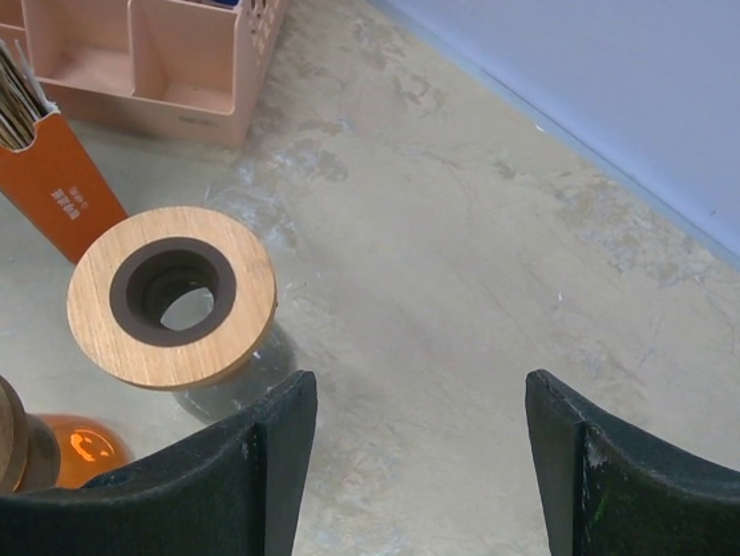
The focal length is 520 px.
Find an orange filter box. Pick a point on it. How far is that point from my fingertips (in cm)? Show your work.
Where the fingertips would meet: pixel (420, 380), depth ≈ 15.0 cm
Orange filter box: pixel (51, 178), depth ≈ 33.3 cm
Ahead = object depth - fingertip depth = 33.3 - 15.0 = 18.3 cm
Right of the fingertips ≈ -24.0 cm
Down from the fingertips ≈ -11.0 cm
Distance = sqrt(ahead^2 + right^2 + down^2) = sqrt(18.3^2 + (-24.0)^2 + (-11.0)^2) = 32.1 cm
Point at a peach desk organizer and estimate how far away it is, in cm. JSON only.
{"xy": [172, 68], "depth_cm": 46.5}
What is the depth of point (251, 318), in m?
0.264
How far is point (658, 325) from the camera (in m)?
0.459
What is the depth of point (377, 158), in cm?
48.5
